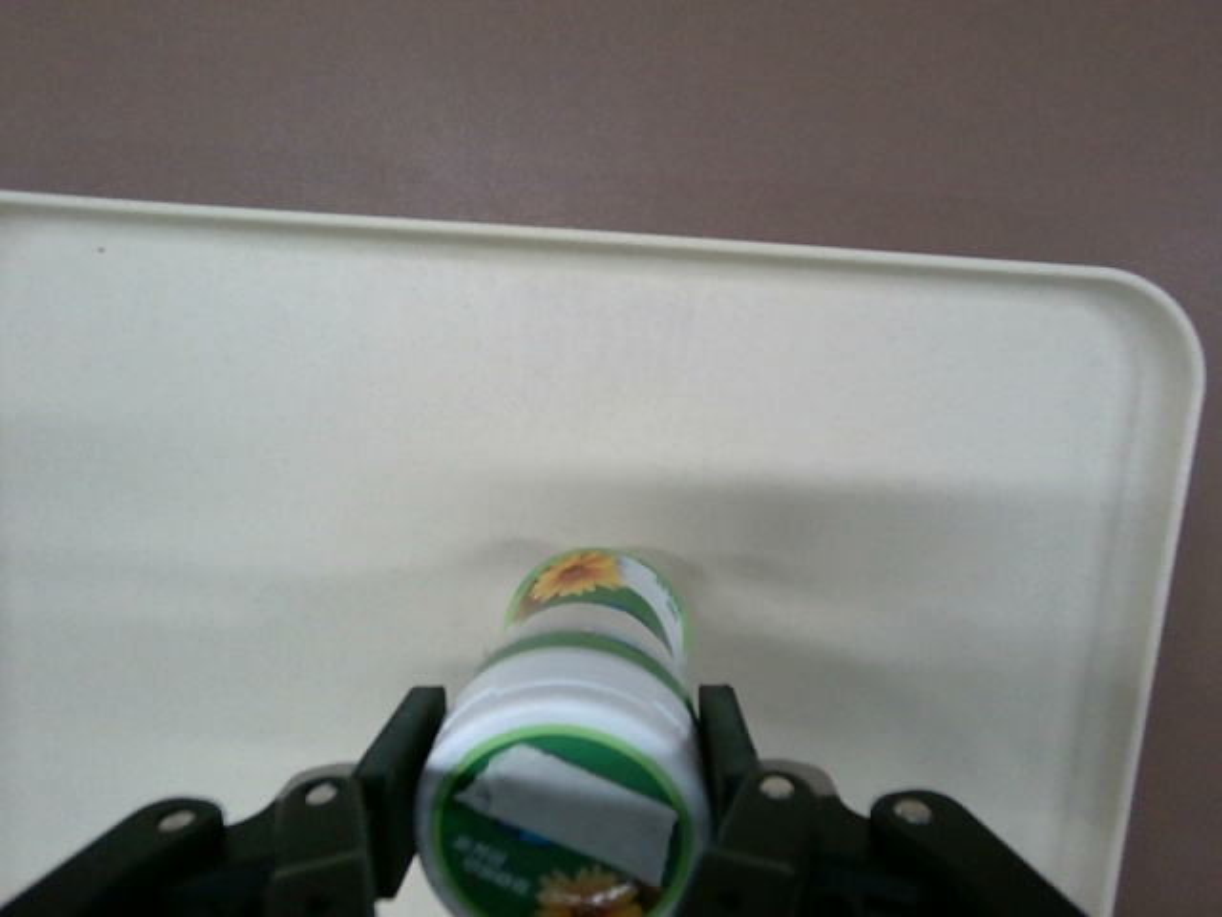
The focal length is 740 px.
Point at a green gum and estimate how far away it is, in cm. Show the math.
Pixel: (569, 765)
Endpoints: (438, 733), (695, 733)
Size in the image = 695 - 438 = 257 px
Actual size ≈ 4.5 cm
Distance = focal length * actual size / size in the image = 740 * 4.5 / 257 = 13.0 cm
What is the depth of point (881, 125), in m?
0.216
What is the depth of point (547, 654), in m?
0.136
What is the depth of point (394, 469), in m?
0.230
